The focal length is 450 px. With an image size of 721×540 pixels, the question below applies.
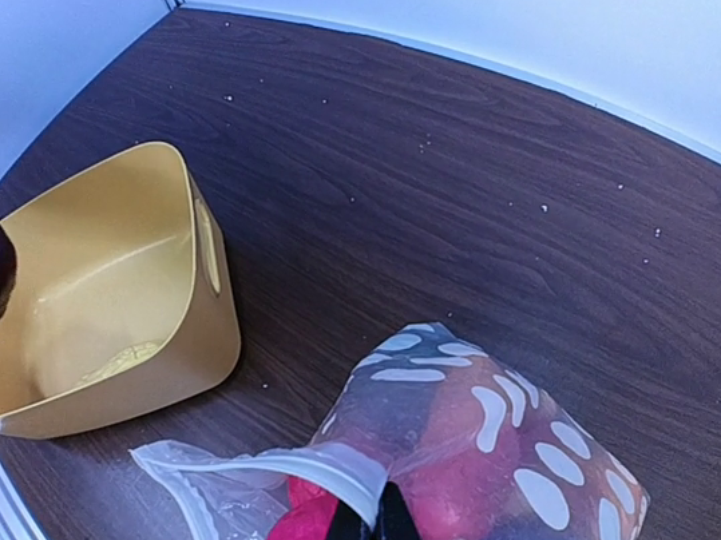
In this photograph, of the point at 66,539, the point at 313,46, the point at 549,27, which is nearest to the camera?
the point at 66,539

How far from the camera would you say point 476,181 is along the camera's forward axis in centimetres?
41.6

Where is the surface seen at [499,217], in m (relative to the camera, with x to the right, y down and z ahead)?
(0.125, -0.047, 0.394)

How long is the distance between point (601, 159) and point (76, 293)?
1.902 ft

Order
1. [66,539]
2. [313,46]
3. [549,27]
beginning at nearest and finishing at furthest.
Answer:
1. [66,539]
2. [549,27]
3. [313,46]

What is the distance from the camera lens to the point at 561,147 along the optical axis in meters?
0.42

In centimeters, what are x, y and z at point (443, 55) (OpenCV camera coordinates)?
(10.2, -26.6, 51.4)

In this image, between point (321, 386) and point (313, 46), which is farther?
point (313, 46)

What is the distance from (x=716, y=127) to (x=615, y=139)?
126mm

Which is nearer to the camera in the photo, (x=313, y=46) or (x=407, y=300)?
(x=407, y=300)

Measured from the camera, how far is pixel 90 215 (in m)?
0.40

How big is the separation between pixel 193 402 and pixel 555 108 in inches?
18.42

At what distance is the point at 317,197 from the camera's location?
1.451 feet

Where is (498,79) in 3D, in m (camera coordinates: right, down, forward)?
(0.159, -0.220, 0.477)

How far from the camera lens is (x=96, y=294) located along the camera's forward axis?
17.18 inches

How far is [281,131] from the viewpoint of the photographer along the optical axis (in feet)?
1.63

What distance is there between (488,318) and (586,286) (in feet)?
0.29

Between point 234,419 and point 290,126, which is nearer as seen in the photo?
point 234,419

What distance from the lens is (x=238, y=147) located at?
1.637ft

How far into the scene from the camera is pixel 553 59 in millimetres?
446

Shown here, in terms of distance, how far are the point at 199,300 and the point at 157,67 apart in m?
0.53

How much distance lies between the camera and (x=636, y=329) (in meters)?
0.32

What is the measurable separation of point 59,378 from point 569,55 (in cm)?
65.5
